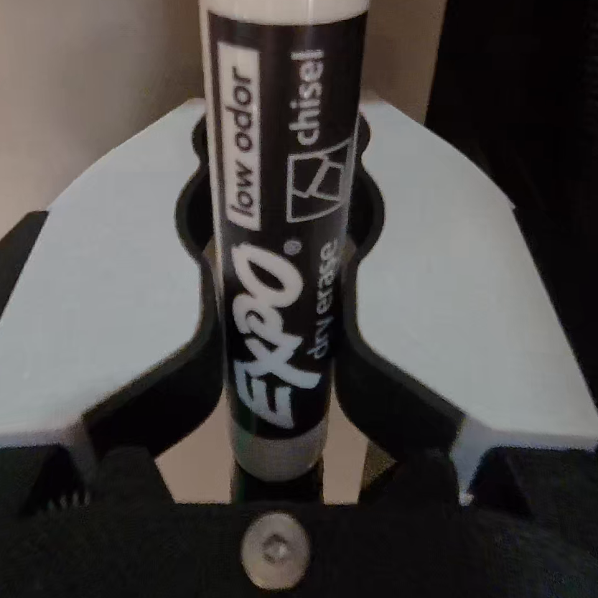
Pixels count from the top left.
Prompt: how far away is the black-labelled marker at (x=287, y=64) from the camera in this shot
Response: Roughly 5.5 centimeters from the viewpoint.

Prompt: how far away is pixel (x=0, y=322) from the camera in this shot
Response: Roughly 7.8 centimeters from the viewpoint.

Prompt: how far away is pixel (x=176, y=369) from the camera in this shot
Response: Roughly 7.4 centimeters from the viewpoint.

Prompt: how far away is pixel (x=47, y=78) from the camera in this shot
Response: Roughly 12.3 centimeters from the viewpoint.

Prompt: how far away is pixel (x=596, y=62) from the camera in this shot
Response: Roughly 17.0 centimeters from the viewpoint.

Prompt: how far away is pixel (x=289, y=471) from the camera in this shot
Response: Roughly 10.2 centimeters from the viewpoint.

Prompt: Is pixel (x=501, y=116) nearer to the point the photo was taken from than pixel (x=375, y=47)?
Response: No

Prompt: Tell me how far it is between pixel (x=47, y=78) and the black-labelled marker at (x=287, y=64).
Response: About 9.2 centimeters, straight-line.

